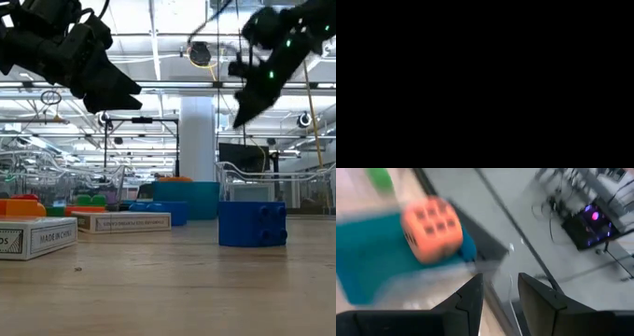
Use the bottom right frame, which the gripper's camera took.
1. sideways and vertical correction to aim the gripper at the orange die located at (431,229)? Answer in centimeters. Leave out the unit. Positive means right and down.
[-9.4, -0.7]
2. how far ahead of the gripper tips is the orange die located at (431,229) along its axis
Answer in centimeters. Leave out the unit.
13.4
